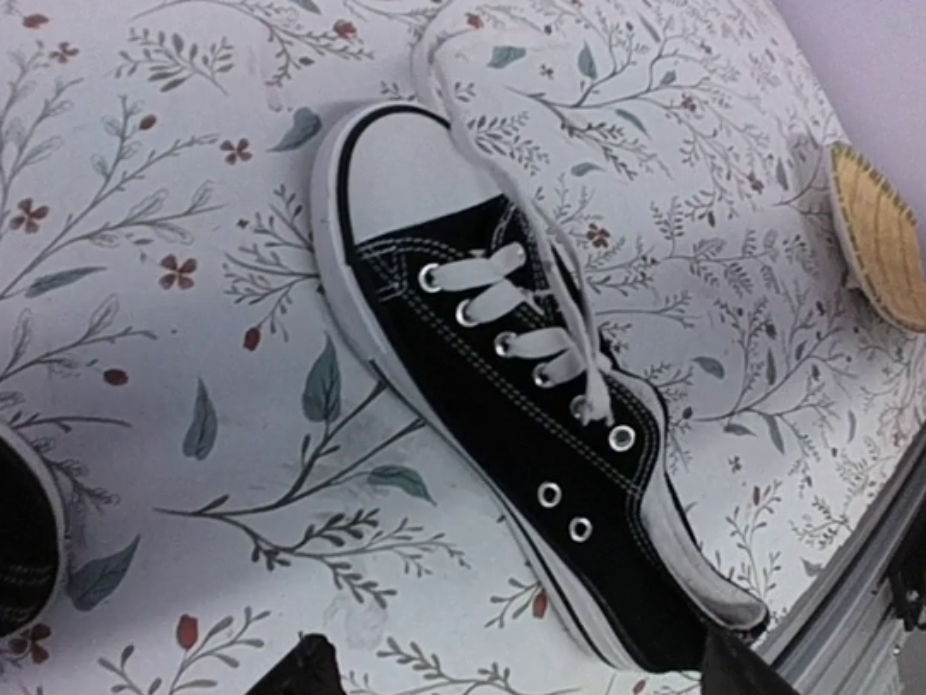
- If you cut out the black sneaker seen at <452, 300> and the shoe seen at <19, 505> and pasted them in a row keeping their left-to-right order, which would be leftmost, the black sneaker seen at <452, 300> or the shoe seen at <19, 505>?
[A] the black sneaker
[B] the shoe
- [B]
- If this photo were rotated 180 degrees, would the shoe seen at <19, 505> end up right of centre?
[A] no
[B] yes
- [B]
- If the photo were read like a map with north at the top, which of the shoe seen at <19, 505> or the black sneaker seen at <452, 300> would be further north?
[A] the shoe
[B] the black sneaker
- [B]
